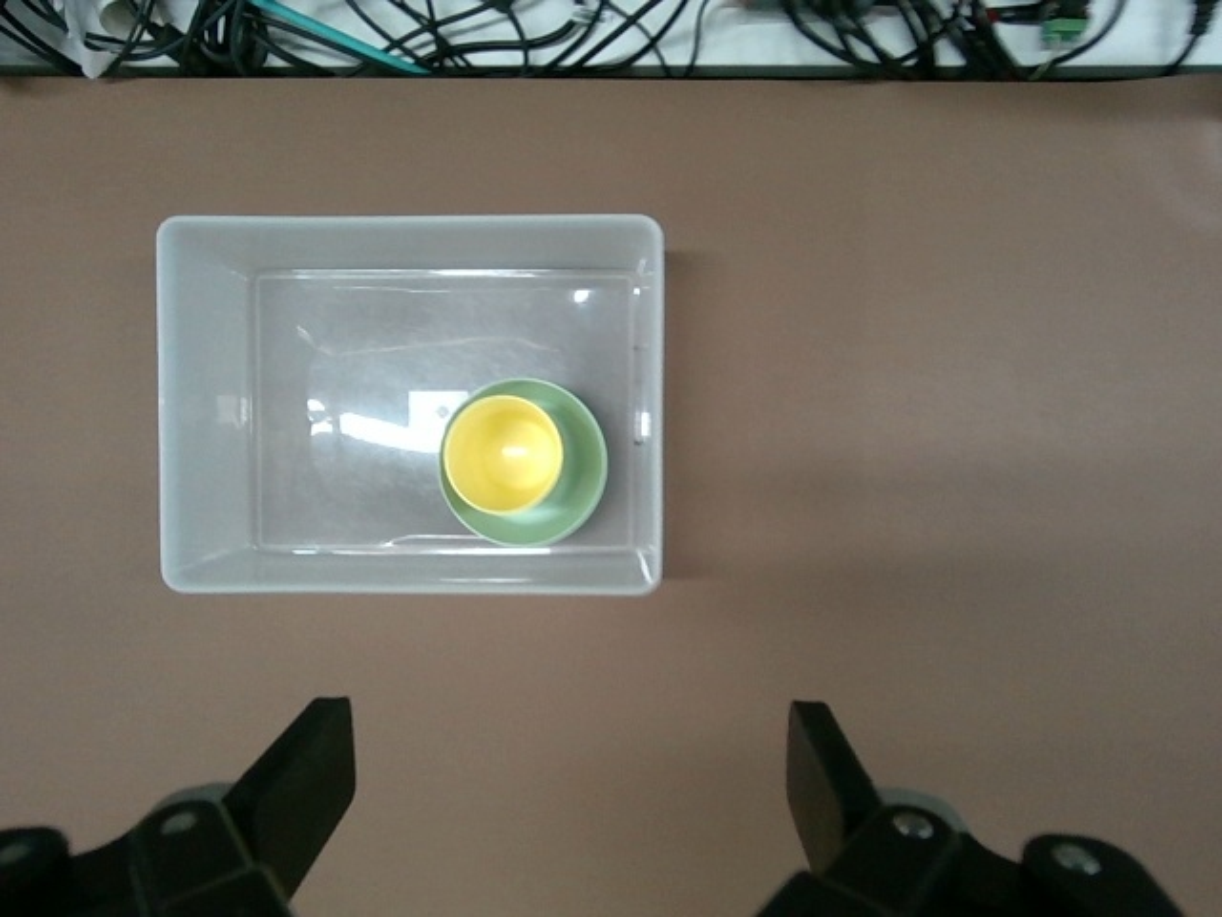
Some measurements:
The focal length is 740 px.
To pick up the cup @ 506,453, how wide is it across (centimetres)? 11.9 centimetres
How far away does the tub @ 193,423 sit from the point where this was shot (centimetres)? 50.2 centimetres
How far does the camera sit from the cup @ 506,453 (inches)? 19.8 inches
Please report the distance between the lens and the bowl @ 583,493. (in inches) 20.9 inches
